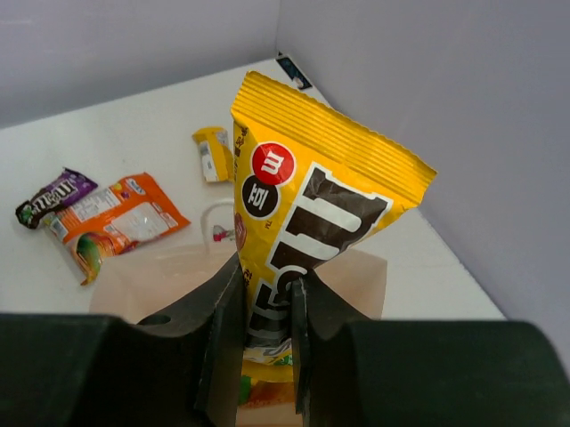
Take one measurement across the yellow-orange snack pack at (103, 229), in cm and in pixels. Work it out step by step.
True span ≈ 15.6 cm
Opposite edges: (69, 250), (164, 194)
Span in the image = √((164 - 69)² + (250 - 194)²) = 110 px
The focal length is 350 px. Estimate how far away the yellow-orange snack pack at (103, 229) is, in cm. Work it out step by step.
Distance = focal length · true span / span in the image = 350 · 15.6 / 110 = 49.6 cm
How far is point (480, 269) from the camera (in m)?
0.574
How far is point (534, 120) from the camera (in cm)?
41.5
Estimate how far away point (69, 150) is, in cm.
58.9
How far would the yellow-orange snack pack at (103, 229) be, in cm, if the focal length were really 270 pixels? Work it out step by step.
Distance = focal length · true span / span in the image = 270 · 15.6 / 110 = 38.3 cm
